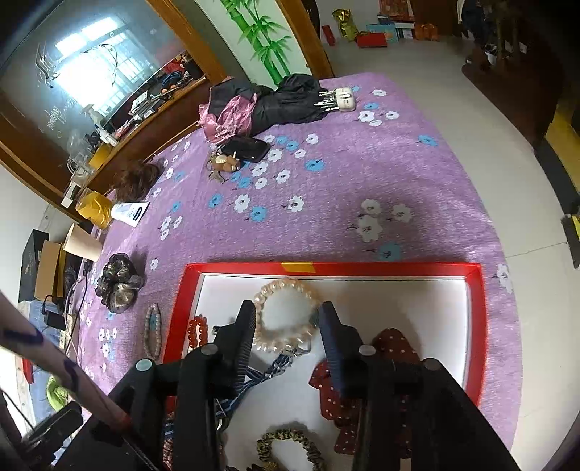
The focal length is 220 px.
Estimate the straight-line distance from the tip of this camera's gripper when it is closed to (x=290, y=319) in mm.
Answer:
47

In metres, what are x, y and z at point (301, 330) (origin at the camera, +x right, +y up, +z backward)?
(0.012, -0.062, -0.164)

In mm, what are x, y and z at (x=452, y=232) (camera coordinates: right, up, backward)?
(142, 15, -152)

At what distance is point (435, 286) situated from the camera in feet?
0.446

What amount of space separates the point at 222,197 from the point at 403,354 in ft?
0.901

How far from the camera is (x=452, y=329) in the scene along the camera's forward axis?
119mm

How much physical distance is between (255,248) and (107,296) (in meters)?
0.266

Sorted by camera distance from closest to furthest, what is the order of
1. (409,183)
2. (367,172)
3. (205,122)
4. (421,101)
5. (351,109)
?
(409,183) < (367,172) < (351,109) < (205,122) < (421,101)

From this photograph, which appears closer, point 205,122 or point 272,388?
point 272,388

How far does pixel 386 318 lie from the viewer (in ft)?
0.470

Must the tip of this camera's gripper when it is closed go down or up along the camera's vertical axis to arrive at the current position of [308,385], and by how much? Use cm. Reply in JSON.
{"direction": "down", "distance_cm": 6.5}

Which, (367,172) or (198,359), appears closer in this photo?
(198,359)

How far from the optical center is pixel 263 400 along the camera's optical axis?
0.495ft

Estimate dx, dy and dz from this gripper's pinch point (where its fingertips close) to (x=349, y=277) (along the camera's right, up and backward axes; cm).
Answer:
(4.7, 1.5, -3.7)

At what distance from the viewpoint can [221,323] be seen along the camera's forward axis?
198 mm

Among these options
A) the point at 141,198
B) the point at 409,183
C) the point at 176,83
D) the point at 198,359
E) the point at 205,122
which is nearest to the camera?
the point at 198,359

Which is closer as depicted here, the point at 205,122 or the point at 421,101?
the point at 205,122

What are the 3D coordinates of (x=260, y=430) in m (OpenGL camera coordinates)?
(-0.022, -0.150, -0.140)

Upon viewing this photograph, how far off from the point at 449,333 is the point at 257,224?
0.213 m

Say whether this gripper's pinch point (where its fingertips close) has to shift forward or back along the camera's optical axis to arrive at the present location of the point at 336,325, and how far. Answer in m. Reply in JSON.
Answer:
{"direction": "back", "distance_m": 0.035}

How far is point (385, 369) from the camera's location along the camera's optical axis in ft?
0.209

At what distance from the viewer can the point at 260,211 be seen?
250 mm

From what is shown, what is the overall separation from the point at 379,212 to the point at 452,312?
0.361 ft

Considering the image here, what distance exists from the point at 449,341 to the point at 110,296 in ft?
1.381

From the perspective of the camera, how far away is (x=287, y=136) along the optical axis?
296 millimetres

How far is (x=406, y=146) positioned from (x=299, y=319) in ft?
0.706

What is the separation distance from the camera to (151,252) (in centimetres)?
31.1
